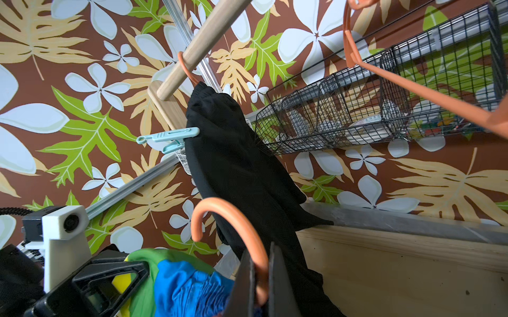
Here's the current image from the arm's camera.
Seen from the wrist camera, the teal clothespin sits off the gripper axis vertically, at 0.5 in up.
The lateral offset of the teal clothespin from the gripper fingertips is 4.0 in left.
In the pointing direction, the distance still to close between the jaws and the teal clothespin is 5.8 in.
